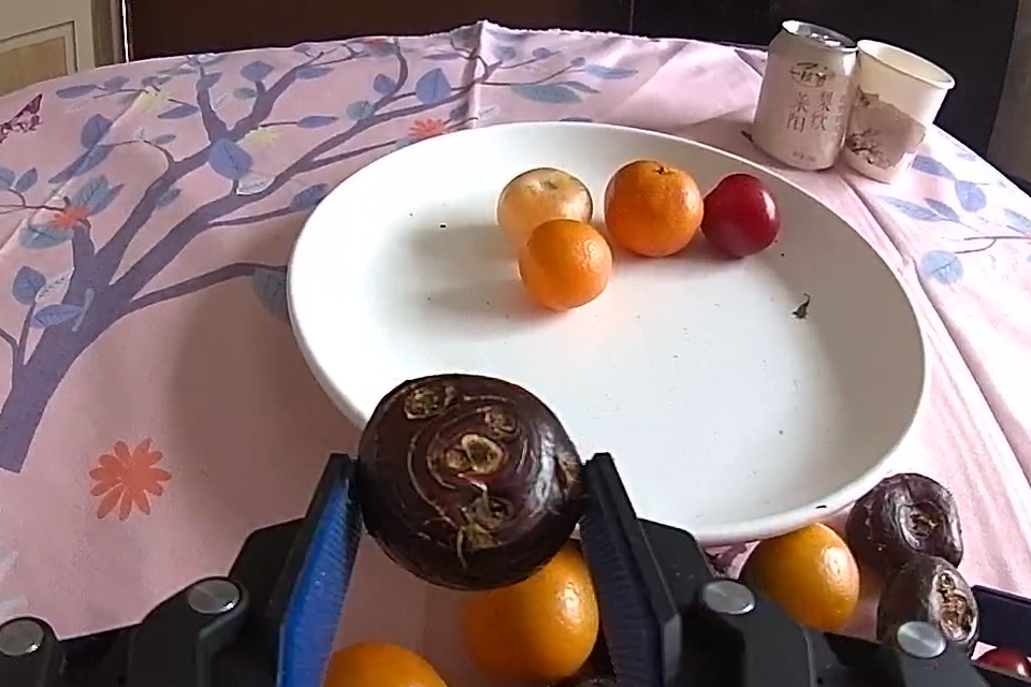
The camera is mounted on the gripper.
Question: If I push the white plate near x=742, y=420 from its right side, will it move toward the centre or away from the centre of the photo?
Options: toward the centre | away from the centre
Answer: toward the centre

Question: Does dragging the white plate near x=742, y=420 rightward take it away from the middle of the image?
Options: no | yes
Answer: yes

